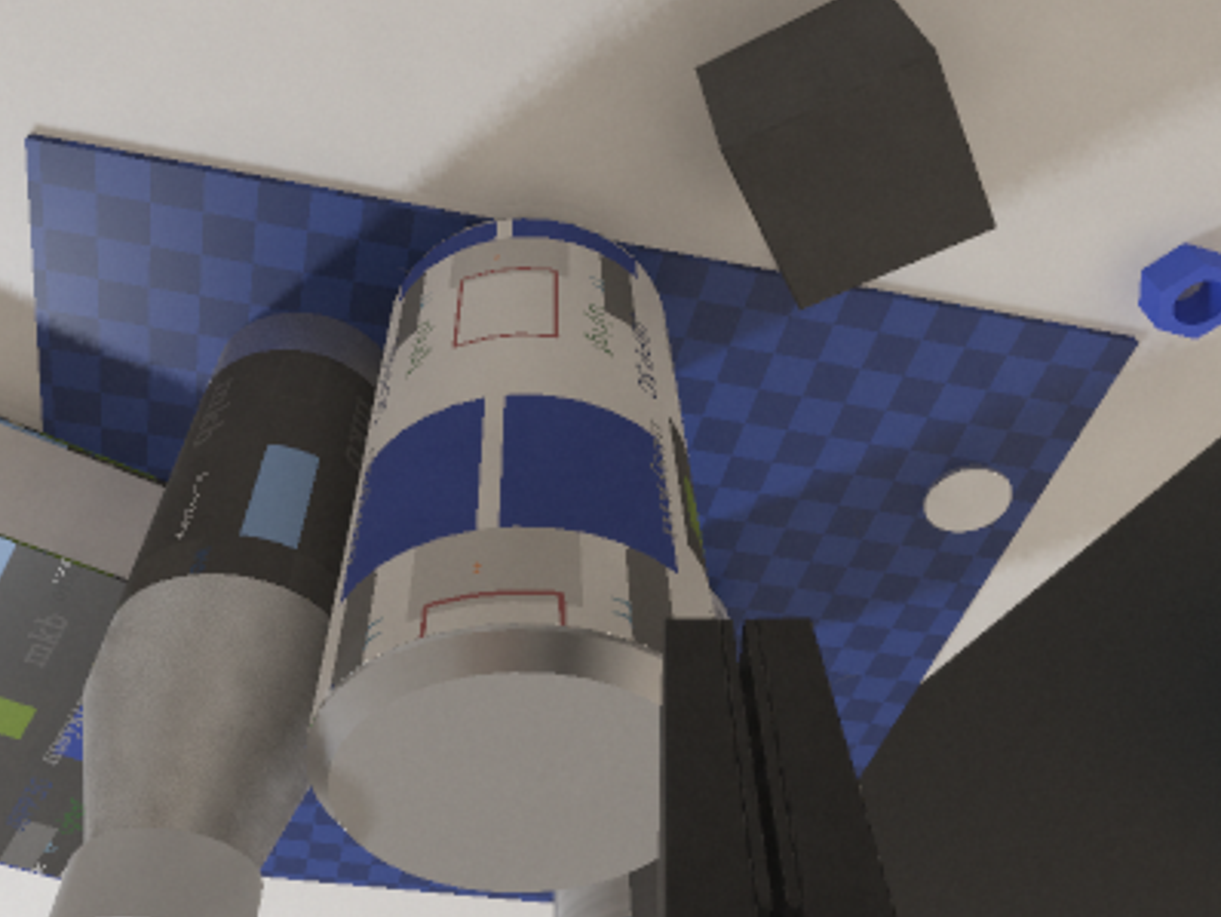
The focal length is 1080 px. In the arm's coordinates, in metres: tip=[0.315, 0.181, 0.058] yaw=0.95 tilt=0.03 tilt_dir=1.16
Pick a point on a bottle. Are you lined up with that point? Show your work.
Bottle: at (213, 676)
Going straight down, the gripper lands at: (632, 102)
Offset right in the image ≈ -0.076 m
Offset up in the image ≈ -0.054 m
Image right, in the arm's axes = (cos(yaw), sin(yaw)) = (cos(0.95), sin(0.95)) = (0.582, 0.813)
Image up, in the arm's axes = (-sin(yaw), cos(yaw)) = (-0.813, 0.582)
Move = offset right × image right + offset up × image up = -0.076 × (0.582, 0.813) + (-0.054) × (-0.813, 0.582) = (0.000, -0.093) m
Target = tip + move = (0.315, 0.181) + (0.000, -0.093) = (0.315, 0.088) m
Length of the move = √(0.000² + (-0.093)²) = 0.093 m
Lined up (within 0.02 m)? 0.093 ≥ 0.02, so no
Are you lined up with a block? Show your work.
Block: at (845, 145)
Going straight down, the gripper lands at: (632, 102)
Offset right in the image ≈ 0.036 m
Offset up in the image ≈ 0.008 m (measured parallel to the ground, though from here the point appears below the landing spot)
Image right, in the arm's axes = (cos(yaw), sin(yaw)) = (cos(0.95), sin(0.95)) = (0.582, 0.813)
Image up, in the arm's axes = (-sin(yaw), cos(yaw)) = (-0.813, 0.582)
Move = offset right × image right + offset up × image up = 0.036 × (0.582, 0.813) + 0.008 × (-0.813, 0.582) = (0.014, 0.034) m
Target = tip + move = (0.315, 0.181) + (0.014, 0.034) = (0.329, 0.215) m
Length of the move = √(0.014² + 0.034²) = 0.037 m
Lined up (within 0.02 m)? 0.037 ≥ 0.02, so no
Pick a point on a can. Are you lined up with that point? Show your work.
Can: at (510, 568)
Going straight down, the gripper lands at: (632, 102)
Offset right in the image ≈ -0.025 m
Offset up in the image ≈ -0.024 m
Image right, in the arm's axes = (cos(yaw), sin(yaw)) = (cos(0.95), sin(0.95)) = (0.582, 0.813)
Image up, in the arm's axes = (-sin(yaw), cos(yaw)) = (-0.813, 0.582)
Move = offset right × image right + offset up × image up = -0.025 × (0.582, 0.813) + (-0.024) × (-0.813, 0.582) = (0.005, -0.034) m
Target = tip + move = (0.315, 0.181) + (0.005, -0.034) = (0.320, 0.147) m
Length of the move = √(0.005² + (-0.034)²) = 0.034 m
Lined up (within 0.02 m)? 0.034 ≥ 0.02, so no
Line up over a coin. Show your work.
Coin: at (967, 498)
Going straight down, the gripper lands at: (632, 102)
Offset right in the image ≈ 0.094 m
Offset up in the image ≈ -0.118 m
Image right, in the arm's axes = (cos(yaw), sin(yaw)) = (cos(0.95), sin(0.95)) = (0.582, 0.813)
Image up, in the arm's axes = (-sin(yaw), cos(yaw)) = (-0.813, 0.582)
Move = offset right × image right + offset up × image up = 0.094 × (0.582, 0.813) + (-0.118) × (-0.813, 0.582) = (0.151, 0.008) m
Target = tip + move = (0.315, 0.181) + (0.151, 0.008) = (0.466, 0.189) m
Length of the move = √(0.151² + 0.008²) = 0.151 m
Lined up already (within 0.02 m)? 0.151 ≥ 0.02, so no
